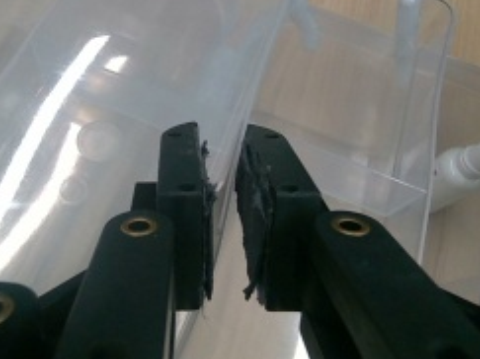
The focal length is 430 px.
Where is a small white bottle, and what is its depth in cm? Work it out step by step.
Location: (465, 162)
Edge pixels: (458, 149), (478, 188)
Apparent size = √((478 − 458)² + (188 − 149)²) = 44 px
Actual size ≈ 2.6 cm
Distance = focal length × actual size ÷ apparent size = 430 × 2.6 ÷ 44 = 25.4 cm
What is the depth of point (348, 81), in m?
0.354
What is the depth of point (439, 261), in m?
0.298
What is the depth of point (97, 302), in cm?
5.7
